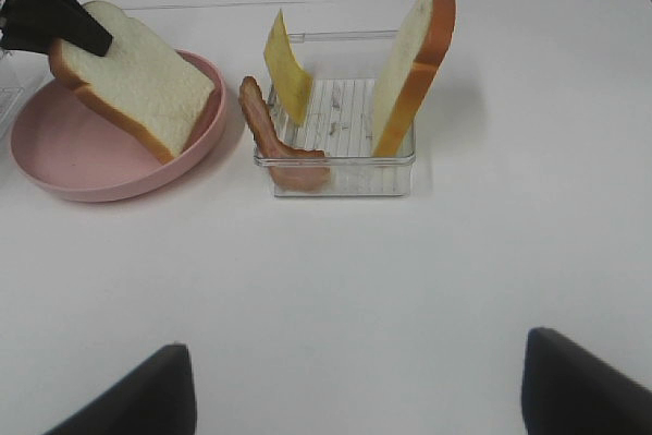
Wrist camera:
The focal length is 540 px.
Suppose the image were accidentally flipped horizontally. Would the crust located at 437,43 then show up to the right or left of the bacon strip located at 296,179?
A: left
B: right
A
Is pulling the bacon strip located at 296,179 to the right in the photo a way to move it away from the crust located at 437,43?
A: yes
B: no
B
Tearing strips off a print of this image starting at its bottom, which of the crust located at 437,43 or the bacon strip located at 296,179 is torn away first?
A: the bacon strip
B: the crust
A
